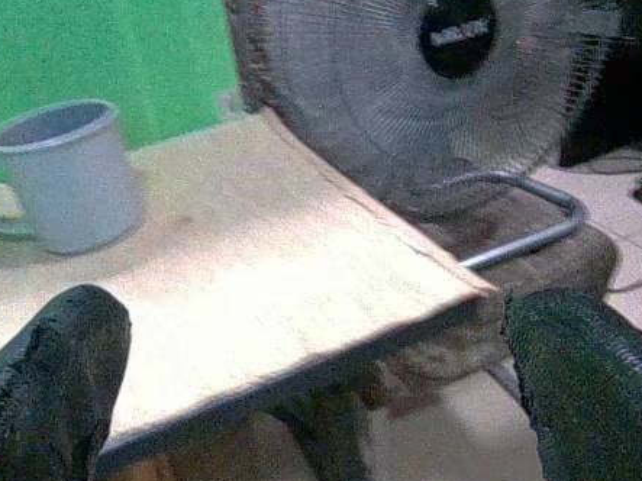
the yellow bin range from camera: yellow bin not found
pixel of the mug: [61, 171]
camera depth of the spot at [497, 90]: 66 cm
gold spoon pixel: no gold spoon visible
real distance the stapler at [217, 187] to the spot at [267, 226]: stapler not found
